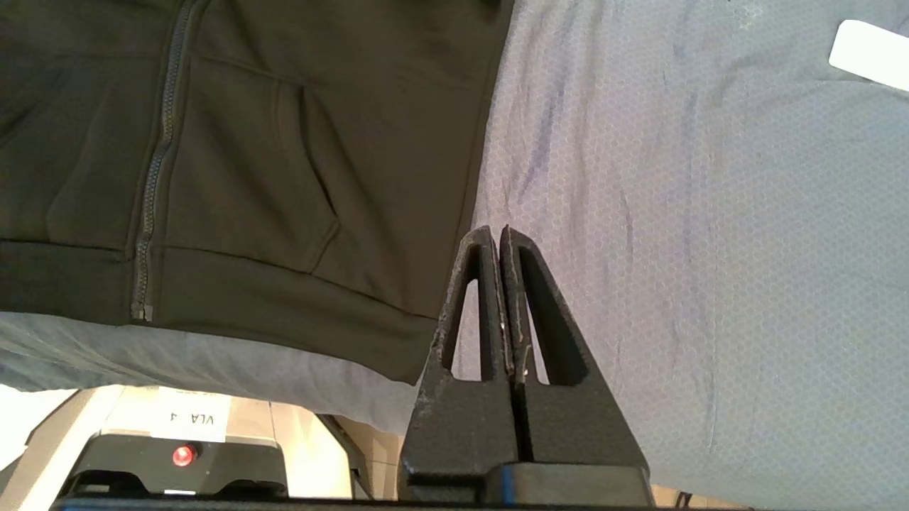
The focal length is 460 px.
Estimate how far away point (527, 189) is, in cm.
35.0
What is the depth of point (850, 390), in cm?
35.8
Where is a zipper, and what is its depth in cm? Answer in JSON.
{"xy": [140, 307], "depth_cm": 32.3}
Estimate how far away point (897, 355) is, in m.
0.37
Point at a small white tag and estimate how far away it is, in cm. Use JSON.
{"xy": [194, 412], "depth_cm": 72.1}
